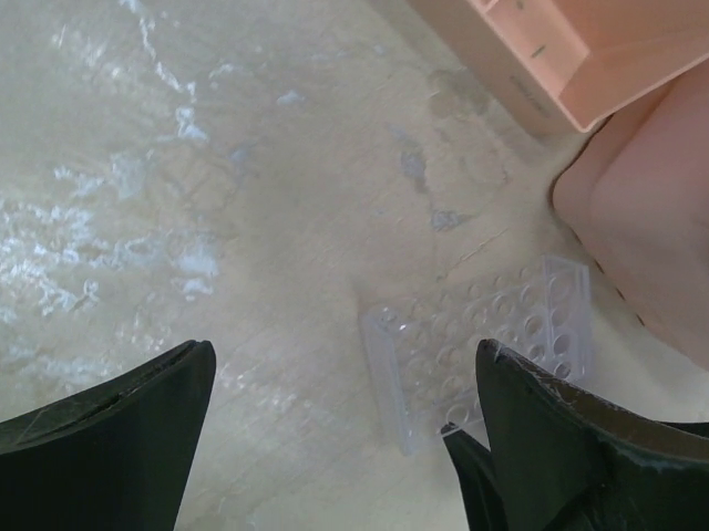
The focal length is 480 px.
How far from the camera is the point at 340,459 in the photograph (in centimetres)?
28.9

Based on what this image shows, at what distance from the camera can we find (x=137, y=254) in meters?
0.224

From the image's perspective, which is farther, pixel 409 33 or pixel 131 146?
pixel 409 33

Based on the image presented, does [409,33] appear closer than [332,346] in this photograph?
Yes

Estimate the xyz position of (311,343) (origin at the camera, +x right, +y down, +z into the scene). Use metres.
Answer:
(-0.023, 0.043, 0.264)

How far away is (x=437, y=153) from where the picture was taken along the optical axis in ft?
0.853

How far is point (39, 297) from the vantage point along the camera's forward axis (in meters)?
0.214

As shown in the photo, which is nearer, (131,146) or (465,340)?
(131,146)

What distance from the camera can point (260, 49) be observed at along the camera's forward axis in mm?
219

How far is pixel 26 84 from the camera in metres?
0.194

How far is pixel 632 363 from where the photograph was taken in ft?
1.168

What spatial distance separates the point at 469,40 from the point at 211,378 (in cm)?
19.4

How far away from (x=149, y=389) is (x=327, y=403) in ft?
0.600

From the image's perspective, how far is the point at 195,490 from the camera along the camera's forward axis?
0.263 metres

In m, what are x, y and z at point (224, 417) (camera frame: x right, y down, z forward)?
(-0.070, 0.082, 0.258)

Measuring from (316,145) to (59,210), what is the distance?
11.9 centimetres

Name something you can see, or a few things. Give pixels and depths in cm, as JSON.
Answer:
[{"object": "tray", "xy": [451, 329], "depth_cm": 29.3}]

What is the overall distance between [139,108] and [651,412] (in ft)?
1.389
